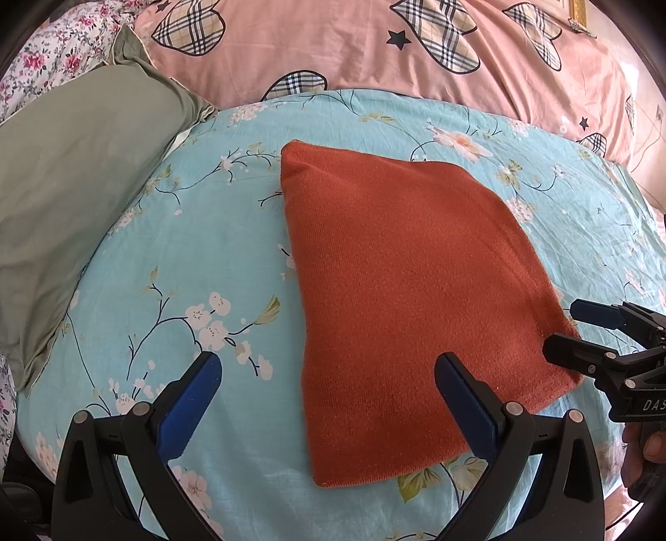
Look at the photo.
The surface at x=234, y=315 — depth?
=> I'd say 0.206 meters.
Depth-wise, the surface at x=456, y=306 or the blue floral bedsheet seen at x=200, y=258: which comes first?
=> The surface at x=456, y=306 is the nearer one.
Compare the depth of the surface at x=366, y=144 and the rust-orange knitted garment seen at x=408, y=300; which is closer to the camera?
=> Closer: the rust-orange knitted garment seen at x=408, y=300
